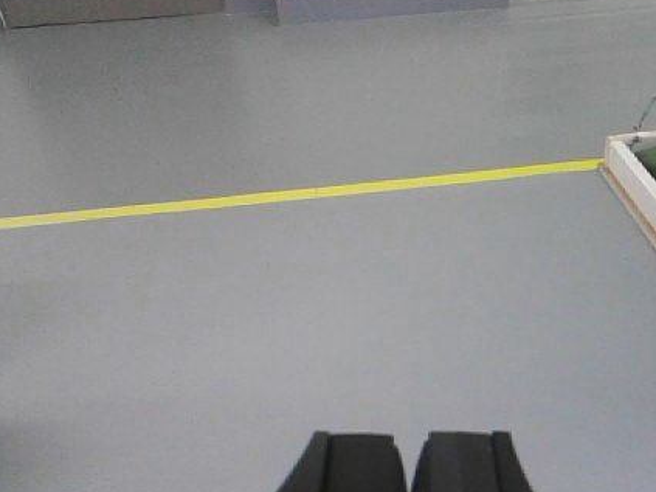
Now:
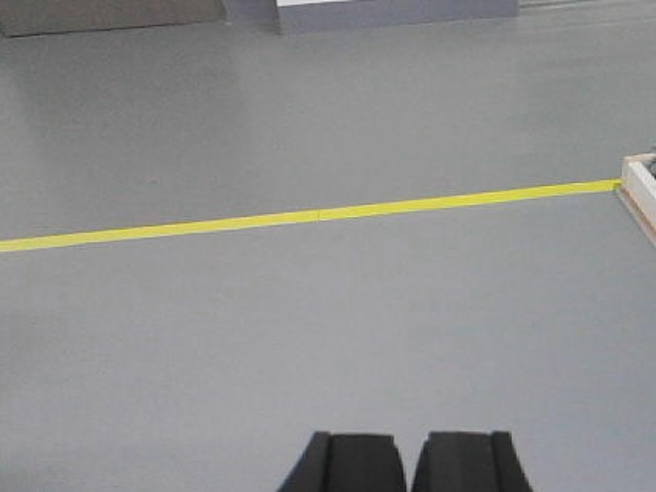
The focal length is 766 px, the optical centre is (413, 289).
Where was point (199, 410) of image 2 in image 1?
[203, 368]
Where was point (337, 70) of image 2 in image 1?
[333, 58]
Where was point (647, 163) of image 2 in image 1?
[628, 142]
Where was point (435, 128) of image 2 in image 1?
[427, 111]
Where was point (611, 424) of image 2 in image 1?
[589, 378]
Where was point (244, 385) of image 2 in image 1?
[245, 346]
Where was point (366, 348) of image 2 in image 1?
[361, 312]
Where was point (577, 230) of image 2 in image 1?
[562, 205]
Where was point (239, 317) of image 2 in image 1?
[240, 285]
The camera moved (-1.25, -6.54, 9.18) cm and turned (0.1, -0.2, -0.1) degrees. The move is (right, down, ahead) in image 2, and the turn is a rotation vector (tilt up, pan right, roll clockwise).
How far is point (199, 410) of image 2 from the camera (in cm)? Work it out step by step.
Same point in image 1: (203, 368)
Lens distortion: small
Without the rotation = (203, 368) rotated by (-0.1, 0.2, 0.1) degrees = (206, 369)
Disparity in y = 369 − 410 = -41 px
Pixels from centre = 369 − 289 = 80 px
Depth = (focal length × move down − pixels from centre × move ahead) ÷ disparity = (766 × (-6.54) − 80 × 9.18) ÷ (-41) = (-5009.64 − 734.4) ÷ (-41) = -5744.04 ÷ (-41) = 140.1 cm
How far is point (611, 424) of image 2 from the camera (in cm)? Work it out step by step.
Same point in image 1: (589, 378)
Lens distortion: small
Without the rotation = (589, 378) rotated by (-0.1, 0.2, 0.1) degrees = (592, 380)
Disparity in y = 380 − 424 = -44 px
Pixels from centre = 380 − 289 = 91 px
Depth = (focal length × move down − pixels from centre × move ahead) ÷ disparity = (766 × (-6.54) − 91 × 9.18) ÷ (-44) = (-5009.64 − 835.38) ÷ (-44) = -5845.02 ÷ (-44) = 132.8 cm
